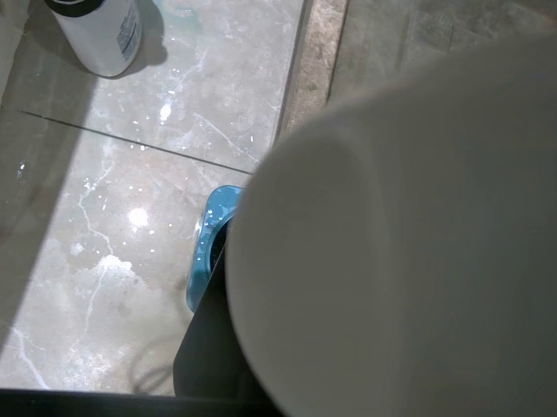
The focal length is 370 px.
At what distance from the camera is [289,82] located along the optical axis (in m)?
0.47

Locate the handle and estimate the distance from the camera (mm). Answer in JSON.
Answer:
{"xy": [220, 202], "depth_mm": 272}

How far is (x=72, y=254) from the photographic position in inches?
16.39

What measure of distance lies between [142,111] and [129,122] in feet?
0.07

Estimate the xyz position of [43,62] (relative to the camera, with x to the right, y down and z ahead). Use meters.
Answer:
(-0.269, -0.168, 0.418)

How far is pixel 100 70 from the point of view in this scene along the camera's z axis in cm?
41.2

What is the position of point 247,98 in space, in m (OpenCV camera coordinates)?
(-0.040, -0.139, 0.471)

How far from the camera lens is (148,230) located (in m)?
0.44

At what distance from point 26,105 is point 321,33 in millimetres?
347

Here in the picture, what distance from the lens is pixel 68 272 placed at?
1.360ft

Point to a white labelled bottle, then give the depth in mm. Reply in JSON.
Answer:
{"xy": [97, 35], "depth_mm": 341}

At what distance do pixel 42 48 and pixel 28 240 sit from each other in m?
0.22

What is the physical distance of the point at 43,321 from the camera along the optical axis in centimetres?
40.6

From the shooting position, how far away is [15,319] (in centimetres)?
40.0

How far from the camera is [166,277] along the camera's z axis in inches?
17.31

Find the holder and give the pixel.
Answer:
[213,244]

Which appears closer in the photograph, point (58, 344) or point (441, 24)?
point (58, 344)

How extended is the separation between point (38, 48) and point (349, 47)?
35.7 cm
